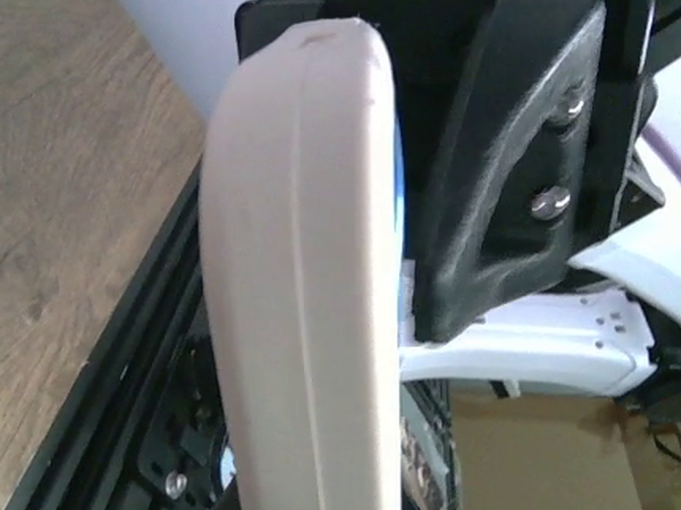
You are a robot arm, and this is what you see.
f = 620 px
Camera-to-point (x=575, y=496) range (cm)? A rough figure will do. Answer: About 322 cm.
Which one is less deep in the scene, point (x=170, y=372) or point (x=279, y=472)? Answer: Point (x=279, y=472) is the nearer one.
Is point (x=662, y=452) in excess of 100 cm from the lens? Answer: Yep
